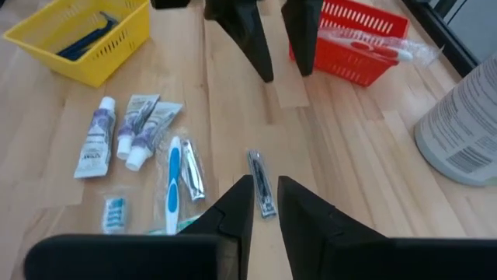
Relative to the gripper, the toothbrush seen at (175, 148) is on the left.
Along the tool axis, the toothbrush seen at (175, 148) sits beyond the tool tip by 0.166 metres.
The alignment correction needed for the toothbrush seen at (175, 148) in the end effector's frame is 0.091 metres left and 0.051 metres down.
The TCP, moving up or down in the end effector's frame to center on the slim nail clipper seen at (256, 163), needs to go 0.069 metres down.
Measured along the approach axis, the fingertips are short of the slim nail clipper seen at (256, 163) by 0.165 metres.
